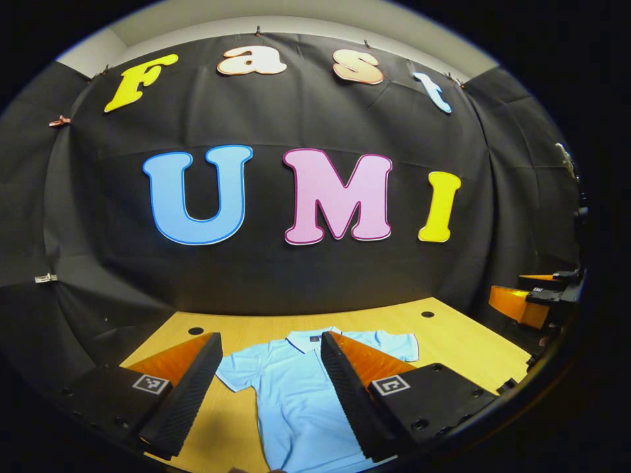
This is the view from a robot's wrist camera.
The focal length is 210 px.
**Question:** Camera-to-point at (x=288, y=333) range (centimetres)? Return JSON.
**Answer:** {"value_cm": 60.8}

**Question:** Are the camera and the point at (x=240, y=159) separated by more than 40 cm? Return JSON.
**Answer:** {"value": true}

**Question:** Which sits closer to the camera, the point at (x=411, y=370) or the point at (x=375, y=149), in this frame? Return JSON.
**Answer:** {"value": "point at (x=411, y=370)"}

**Question:** what's the real distance the point at (x=288, y=333) to the point at (x=375, y=149)
(Unit: centimetres) Return JSON.
**Answer:** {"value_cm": 72.4}

**Question:** Is the point at (x=330, y=366) at a shallower depth than the point at (x=360, y=149)? Return JSON.
**Answer:** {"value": true}

**Question:** Please report the distance between the lens and the point at (x=124, y=163). (Unit: centimetres) Return JSON.
**Answer:** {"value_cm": 42.6}

